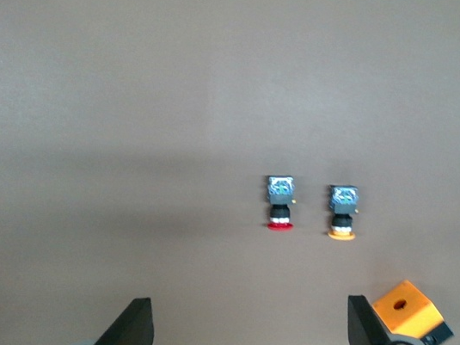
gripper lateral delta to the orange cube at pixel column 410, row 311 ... Right 211 mm
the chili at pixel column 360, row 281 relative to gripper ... Not found
